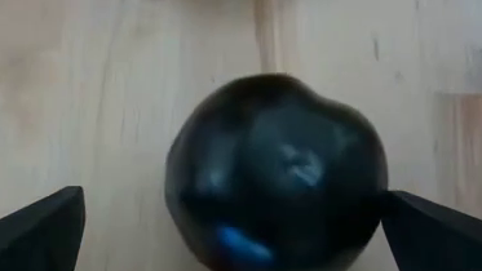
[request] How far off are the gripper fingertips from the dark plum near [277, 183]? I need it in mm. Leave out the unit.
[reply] 25
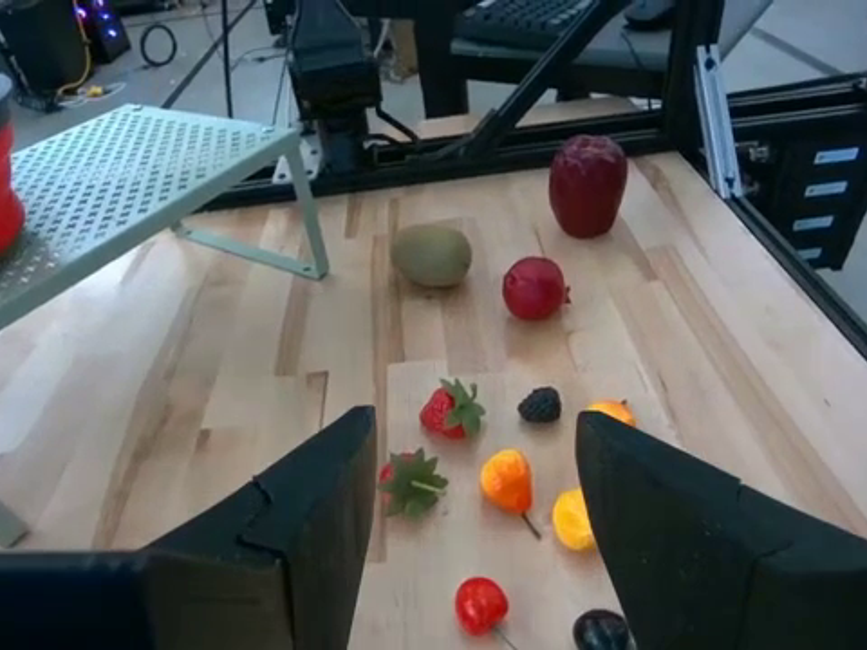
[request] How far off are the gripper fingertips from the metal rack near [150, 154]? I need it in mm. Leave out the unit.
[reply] 419
